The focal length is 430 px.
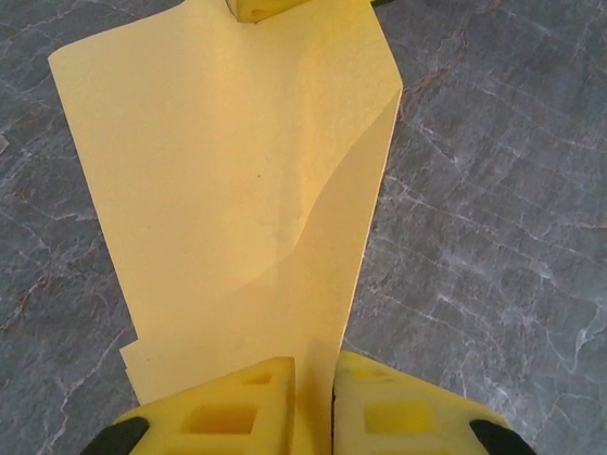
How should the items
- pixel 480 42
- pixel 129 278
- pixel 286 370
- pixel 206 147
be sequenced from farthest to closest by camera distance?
pixel 480 42
pixel 206 147
pixel 129 278
pixel 286 370

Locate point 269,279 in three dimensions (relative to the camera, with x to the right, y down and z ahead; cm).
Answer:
(-1.0, 1.6, 13.2)

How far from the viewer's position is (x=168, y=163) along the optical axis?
0.139 meters

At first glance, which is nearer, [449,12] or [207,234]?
[207,234]

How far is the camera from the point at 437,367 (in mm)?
123

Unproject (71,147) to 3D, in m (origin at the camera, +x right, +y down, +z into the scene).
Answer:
(-0.072, -0.025, 0.130)

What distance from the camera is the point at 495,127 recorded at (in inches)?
6.03

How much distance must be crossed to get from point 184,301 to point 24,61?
0.096 m

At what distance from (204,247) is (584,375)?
0.121 m

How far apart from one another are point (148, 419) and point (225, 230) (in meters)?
0.074

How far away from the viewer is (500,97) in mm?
158

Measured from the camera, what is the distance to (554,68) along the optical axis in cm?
16.6

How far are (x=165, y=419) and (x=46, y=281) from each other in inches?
2.82

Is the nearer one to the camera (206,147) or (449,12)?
(206,147)

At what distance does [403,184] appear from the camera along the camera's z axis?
0.141 meters

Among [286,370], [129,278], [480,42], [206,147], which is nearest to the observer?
[286,370]

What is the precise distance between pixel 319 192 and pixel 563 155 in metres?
0.091

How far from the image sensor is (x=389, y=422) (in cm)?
7.0

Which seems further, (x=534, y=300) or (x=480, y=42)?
(x=480, y=42)

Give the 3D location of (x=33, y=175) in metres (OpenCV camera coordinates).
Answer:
(-0.081, -0.016, 0.126)

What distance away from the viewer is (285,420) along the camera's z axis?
6.8cm

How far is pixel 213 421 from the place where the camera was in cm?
7.2
